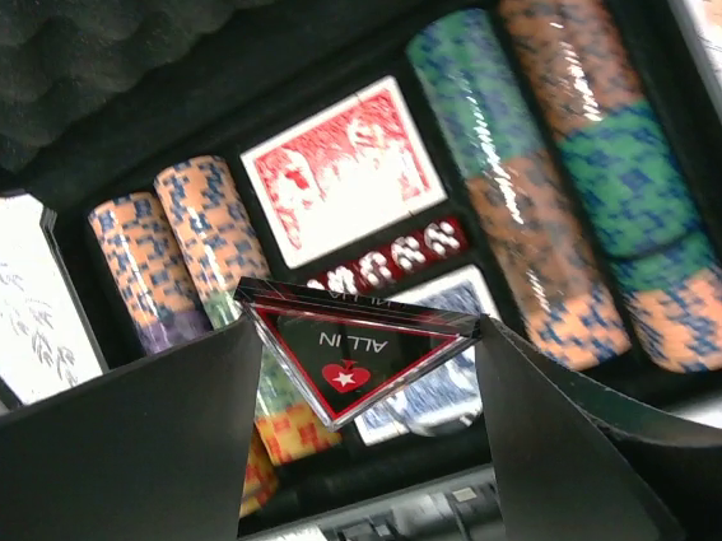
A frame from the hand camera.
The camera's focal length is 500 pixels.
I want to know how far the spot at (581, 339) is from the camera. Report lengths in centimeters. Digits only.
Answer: 21.0
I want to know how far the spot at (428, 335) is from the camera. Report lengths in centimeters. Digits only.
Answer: 14.2
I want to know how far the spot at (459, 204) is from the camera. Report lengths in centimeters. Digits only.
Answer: 24.1
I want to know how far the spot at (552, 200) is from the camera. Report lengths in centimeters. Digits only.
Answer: 21.3
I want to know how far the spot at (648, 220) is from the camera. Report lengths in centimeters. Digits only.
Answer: 20.0
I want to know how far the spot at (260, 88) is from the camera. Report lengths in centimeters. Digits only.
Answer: 23.8
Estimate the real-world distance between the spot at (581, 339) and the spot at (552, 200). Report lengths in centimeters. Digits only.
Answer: 6.1
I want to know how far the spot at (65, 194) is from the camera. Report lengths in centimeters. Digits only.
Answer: 26.4
